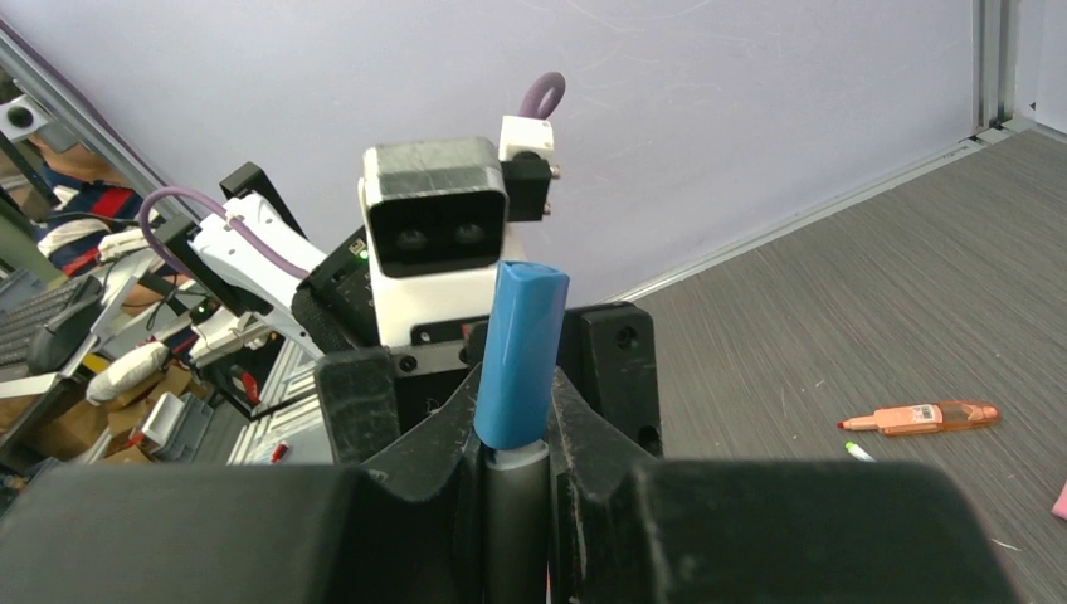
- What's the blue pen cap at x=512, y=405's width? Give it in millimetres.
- 13 millimetres
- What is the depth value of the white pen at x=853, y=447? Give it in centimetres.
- 48.2 centimetres
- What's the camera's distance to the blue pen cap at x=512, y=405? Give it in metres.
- 0.093 metres
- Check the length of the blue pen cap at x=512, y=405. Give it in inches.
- 1.3 inches
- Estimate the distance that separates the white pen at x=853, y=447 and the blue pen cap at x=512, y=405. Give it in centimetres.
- 50.0 centimetres
